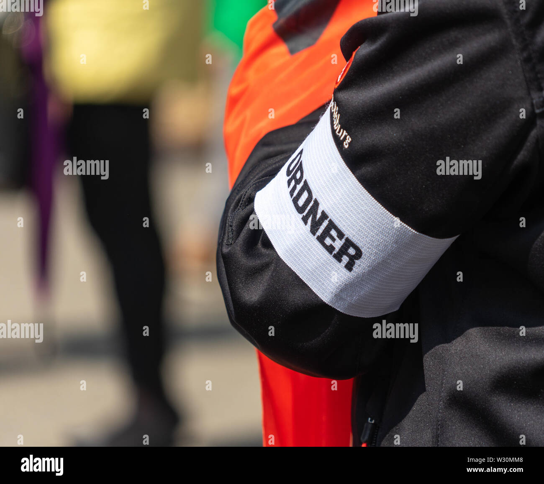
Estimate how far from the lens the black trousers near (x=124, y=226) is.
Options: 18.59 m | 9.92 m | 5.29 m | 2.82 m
2.82 m
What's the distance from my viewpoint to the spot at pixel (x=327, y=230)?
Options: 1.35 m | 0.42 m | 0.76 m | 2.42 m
1.35 m
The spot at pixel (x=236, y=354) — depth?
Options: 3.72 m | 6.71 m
3.72 m
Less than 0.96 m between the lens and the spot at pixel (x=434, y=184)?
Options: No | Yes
No
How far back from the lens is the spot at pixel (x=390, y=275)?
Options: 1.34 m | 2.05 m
1.34 m
